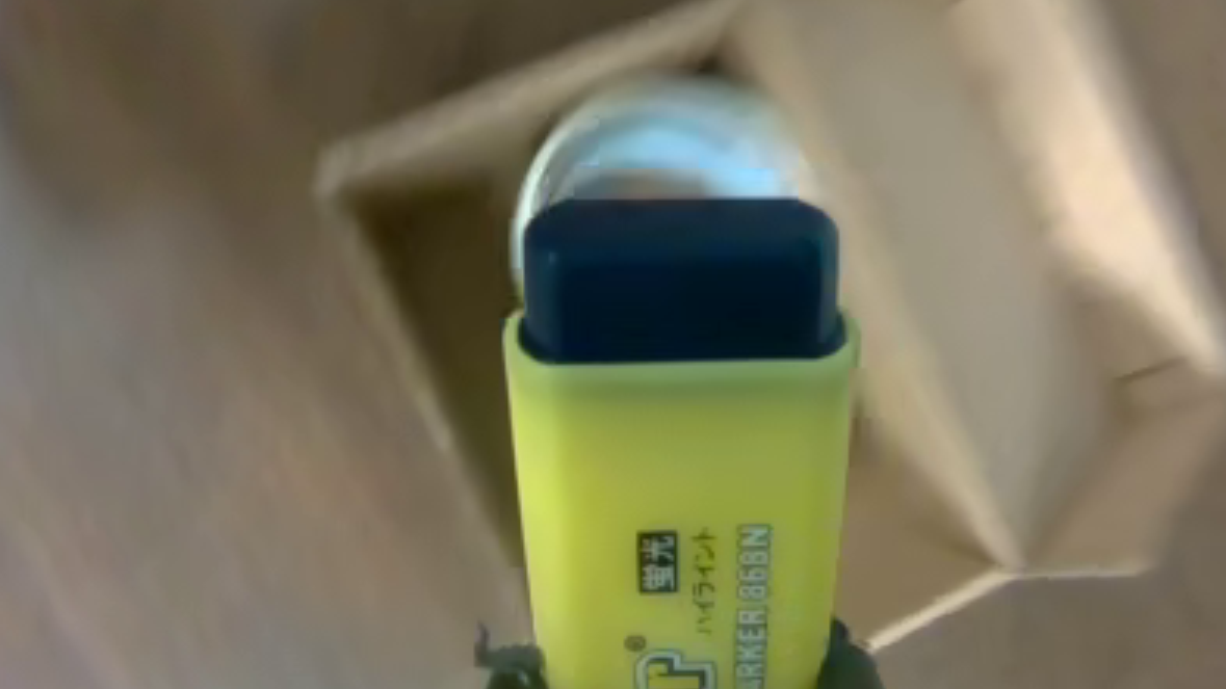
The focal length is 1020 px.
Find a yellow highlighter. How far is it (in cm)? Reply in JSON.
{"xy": [681, 341], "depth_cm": 7.4}
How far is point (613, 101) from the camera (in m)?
0.301
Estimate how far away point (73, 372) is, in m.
0.353
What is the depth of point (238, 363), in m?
0.361
